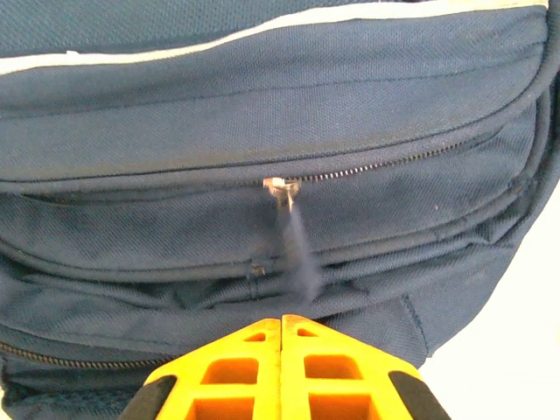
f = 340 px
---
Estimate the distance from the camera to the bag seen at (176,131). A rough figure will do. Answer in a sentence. From where the picture was taken, the bag seen at (176,131) is about 0.10 meters away.
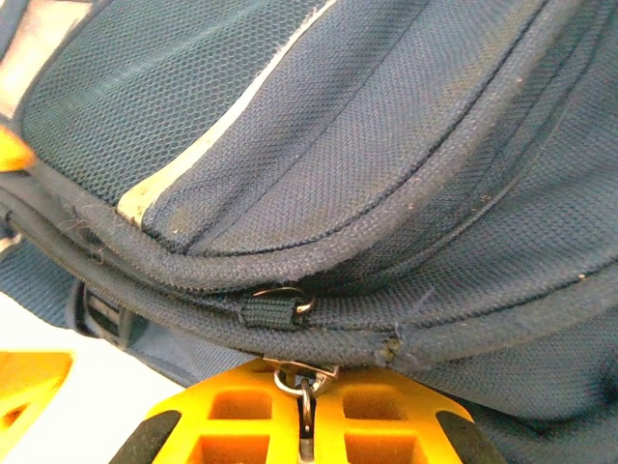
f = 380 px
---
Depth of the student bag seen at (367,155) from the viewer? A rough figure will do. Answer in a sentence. The depth of the student bag seen at (367,155) is 0.08 meters.
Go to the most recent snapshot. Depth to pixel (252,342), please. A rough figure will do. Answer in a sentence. As far as I can tell, pixel (252,342) is 0.08 meters from the camera.
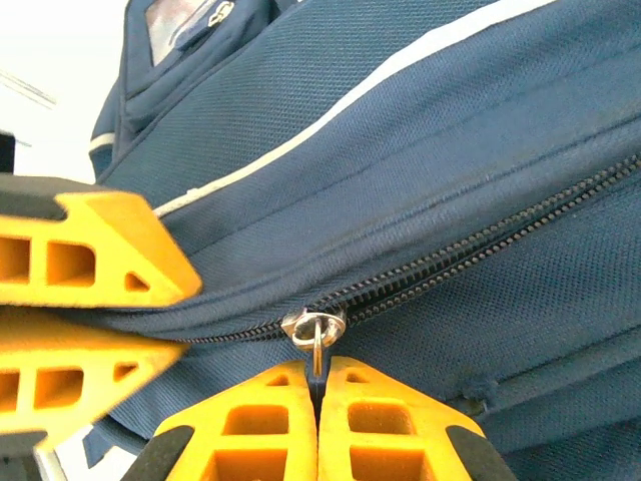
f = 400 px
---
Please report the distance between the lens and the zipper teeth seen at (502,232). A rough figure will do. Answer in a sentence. The camera depth at the zipper teeth seen at (502,232) is 0.08 meters.
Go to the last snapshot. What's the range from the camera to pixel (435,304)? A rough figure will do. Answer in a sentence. The distance from the camera to pixel (435,304) comes out to 0.09 meters.
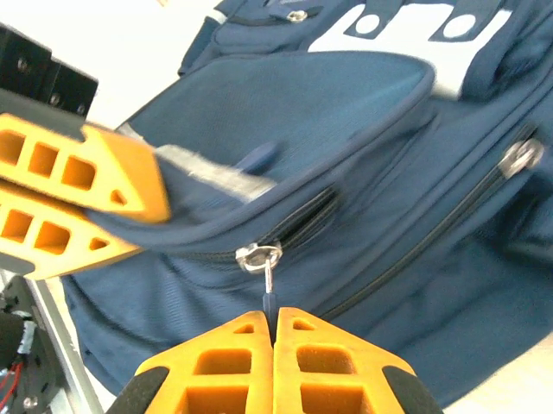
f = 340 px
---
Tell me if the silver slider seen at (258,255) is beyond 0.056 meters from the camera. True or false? True
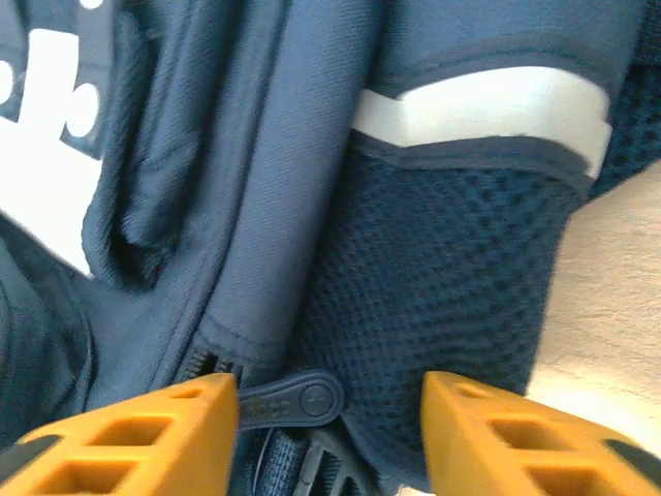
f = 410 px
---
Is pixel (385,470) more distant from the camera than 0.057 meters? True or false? True
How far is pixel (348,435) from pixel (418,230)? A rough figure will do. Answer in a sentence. Taking depth into account, pixel (348,435) and pixel (418,230) are 0.05 meters apart.
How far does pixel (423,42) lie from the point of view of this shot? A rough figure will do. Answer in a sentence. Seen from the camera, pixel (423,42) lies at a depth of 0.09 meters.
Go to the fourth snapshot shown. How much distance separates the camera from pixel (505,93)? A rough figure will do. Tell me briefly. The range from the camera to pixel (505,93) is 0.16 meters.
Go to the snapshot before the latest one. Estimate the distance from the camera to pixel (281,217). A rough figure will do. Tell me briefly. The camera depth at pixel (281,217) is 0.11 meters.
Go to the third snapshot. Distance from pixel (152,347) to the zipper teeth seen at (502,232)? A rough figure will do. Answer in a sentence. The Euclidean distance from the zipper teeth seen at (502,232) to pixel (152,347) measures 0.09 meters.
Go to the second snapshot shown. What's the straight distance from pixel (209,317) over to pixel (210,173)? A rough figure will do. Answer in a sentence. A string stretched from pixel (209,317) to pixel (210,173) would measure 0.03 meters.
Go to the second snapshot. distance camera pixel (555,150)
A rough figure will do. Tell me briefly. Pixel (555,150) lies at roughly 0.09 meters from the camera.
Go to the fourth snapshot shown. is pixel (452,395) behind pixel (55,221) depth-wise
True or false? True
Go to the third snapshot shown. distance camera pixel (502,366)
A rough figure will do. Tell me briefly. Pixel (502,366) lies at roughly 0.09 meters from the camera.
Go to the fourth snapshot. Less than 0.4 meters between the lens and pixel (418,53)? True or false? True
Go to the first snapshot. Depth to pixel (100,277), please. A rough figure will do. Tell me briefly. Looking through the camera, pixel (100,277) is about 0.10 meters away.
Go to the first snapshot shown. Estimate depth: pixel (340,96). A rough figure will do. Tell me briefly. The depth of pixel (340,96) is 0.10 meters.
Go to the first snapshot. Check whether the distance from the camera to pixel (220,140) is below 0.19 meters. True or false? True
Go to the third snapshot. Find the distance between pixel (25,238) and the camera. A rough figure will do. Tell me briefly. The camera sees pixel (25,238) at a depth of 0.09 meters.
